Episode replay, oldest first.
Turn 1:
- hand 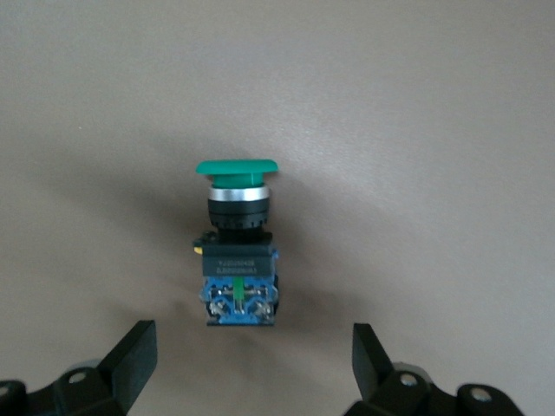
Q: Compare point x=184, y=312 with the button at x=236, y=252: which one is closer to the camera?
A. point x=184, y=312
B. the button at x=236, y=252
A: B.
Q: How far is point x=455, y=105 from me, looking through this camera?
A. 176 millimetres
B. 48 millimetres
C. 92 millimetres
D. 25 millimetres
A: A.
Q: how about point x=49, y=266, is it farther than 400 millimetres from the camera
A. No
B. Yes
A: A.
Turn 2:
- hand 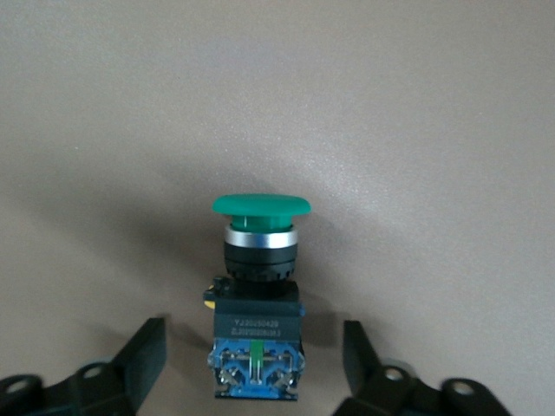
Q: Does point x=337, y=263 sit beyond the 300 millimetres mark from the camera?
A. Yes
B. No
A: B.
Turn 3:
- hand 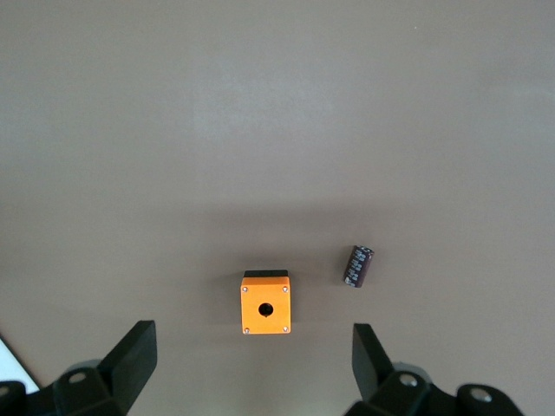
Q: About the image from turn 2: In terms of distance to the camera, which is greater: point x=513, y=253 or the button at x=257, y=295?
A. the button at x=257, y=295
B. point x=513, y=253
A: B.
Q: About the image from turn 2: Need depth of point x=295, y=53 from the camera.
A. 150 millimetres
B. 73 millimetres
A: A.
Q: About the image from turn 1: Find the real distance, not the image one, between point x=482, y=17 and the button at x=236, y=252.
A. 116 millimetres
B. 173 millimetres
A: B.
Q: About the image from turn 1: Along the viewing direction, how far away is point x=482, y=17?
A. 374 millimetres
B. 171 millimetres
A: B.
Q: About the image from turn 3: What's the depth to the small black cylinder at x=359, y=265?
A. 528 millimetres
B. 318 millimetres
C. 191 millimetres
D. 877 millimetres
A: A.
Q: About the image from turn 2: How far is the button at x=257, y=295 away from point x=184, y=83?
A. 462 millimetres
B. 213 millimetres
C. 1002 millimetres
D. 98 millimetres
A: D.
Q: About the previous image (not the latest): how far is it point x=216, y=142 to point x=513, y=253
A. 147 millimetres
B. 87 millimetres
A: A.
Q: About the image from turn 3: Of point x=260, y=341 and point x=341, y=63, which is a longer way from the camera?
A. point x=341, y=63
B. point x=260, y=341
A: B.
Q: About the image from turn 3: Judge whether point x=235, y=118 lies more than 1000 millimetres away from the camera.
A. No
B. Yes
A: A.
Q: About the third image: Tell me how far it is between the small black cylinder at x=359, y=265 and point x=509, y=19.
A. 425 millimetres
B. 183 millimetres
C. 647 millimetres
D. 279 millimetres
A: A.
